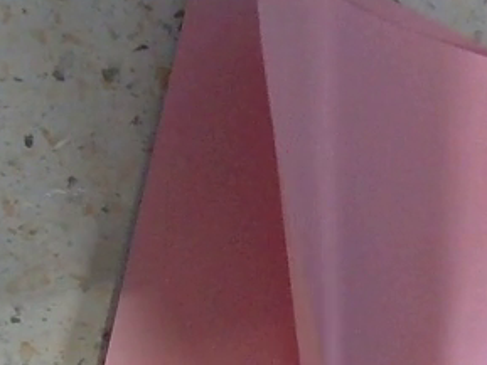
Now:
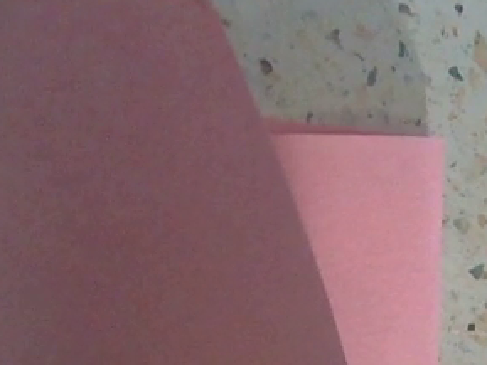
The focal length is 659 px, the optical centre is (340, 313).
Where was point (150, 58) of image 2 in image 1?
out of view
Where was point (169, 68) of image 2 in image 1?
out of view
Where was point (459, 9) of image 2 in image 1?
out of view
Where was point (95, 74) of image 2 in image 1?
out of view
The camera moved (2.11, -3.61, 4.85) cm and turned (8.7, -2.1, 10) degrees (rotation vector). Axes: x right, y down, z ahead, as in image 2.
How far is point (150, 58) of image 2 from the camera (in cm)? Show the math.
Same point in image 1: out of view, so can't triangulate
Estimated depth ≈ 6.9 cm
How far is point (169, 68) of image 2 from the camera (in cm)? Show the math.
Same point in image 1: out of view, so can't triangulate
Estimated depth ≈ 7.0 cm
